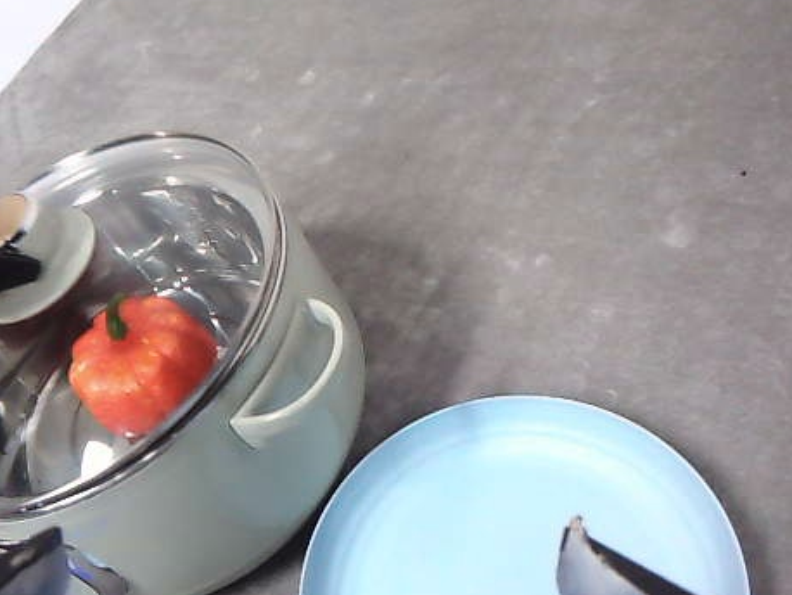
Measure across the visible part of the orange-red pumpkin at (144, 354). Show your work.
Physical span ~ 7.4 cm
Endpoints: (89, 410), (187, 313)
Span in pixels = sqrt((187 - 89)**2 + (410 - 313)**2) = 138 px
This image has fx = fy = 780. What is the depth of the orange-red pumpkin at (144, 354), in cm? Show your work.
Depth = focal length * physical span / span in pixels = 780 * 7.4 / 138 = 41.8 cm
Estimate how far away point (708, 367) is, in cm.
39.5
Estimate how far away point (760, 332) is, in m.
0.394
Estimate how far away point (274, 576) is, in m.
0.427
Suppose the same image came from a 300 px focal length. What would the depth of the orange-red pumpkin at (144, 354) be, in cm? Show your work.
Depth = focal length * physical span / span in pixels = 300 * 7.4 / 138 = 16.1 cm
